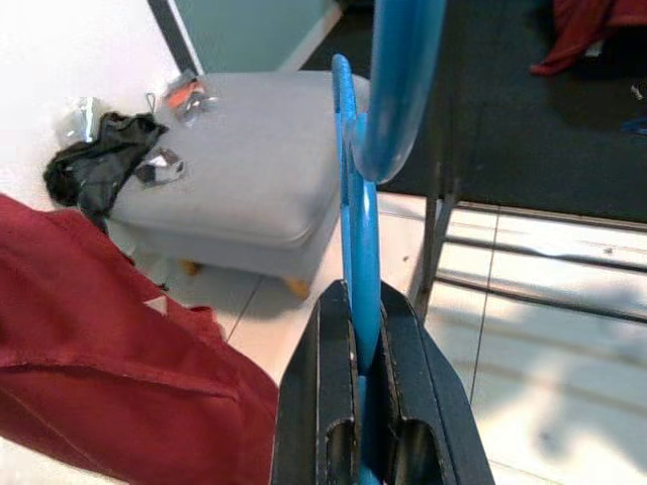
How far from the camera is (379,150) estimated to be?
2.44 inches

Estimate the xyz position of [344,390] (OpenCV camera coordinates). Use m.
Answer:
(0.003, 0.026, 0.067)

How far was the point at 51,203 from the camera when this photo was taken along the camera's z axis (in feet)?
2.912

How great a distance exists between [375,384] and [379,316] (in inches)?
0.50

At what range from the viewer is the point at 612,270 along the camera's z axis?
0.918m

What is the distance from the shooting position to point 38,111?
0.833 meters

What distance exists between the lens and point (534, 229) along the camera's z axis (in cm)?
103.5

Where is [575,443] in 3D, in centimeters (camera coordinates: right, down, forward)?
(44.9, 37.4, 71.6)

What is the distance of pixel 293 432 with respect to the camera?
0.209 feet

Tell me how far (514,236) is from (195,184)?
77.9 cm

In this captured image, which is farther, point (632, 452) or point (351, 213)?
point (632, 452)

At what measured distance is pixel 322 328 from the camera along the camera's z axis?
8.0 centimetres

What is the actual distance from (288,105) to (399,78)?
0.918 meters

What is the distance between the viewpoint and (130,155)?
836 millimetres

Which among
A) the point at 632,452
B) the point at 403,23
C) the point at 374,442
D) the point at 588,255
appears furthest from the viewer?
the point at 588,255

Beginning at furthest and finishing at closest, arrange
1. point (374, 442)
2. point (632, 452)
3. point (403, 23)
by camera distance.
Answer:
point (632, 452) → point (374, 442) → point (403, 23)

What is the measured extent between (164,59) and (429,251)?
2.879ft

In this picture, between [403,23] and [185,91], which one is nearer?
[403,23]

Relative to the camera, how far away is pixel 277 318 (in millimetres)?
983

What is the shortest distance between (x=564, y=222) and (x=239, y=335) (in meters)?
0.865

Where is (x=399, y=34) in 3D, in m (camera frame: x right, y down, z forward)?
(0.009, -0.024, 0.050)

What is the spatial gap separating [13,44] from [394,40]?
3.269 ft

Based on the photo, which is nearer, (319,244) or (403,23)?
(403,23)
